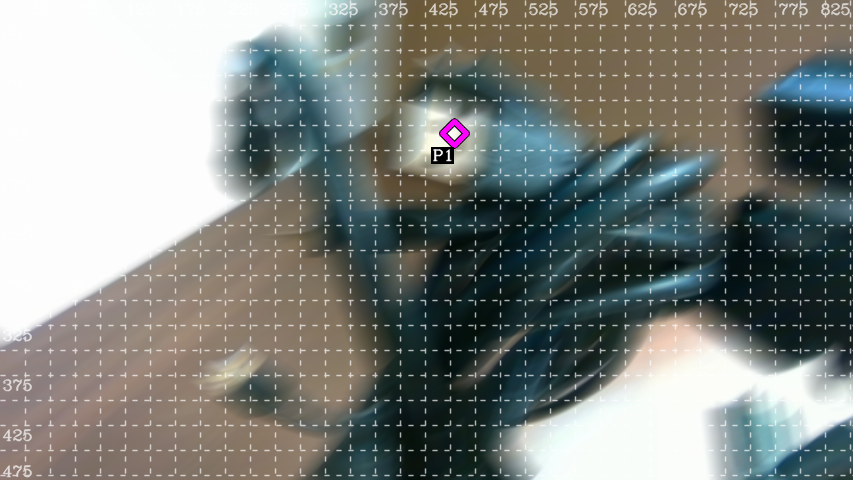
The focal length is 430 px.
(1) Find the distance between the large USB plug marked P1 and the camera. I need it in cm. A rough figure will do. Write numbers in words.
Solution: nine centimetres
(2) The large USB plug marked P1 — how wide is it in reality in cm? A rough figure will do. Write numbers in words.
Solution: two centimetres
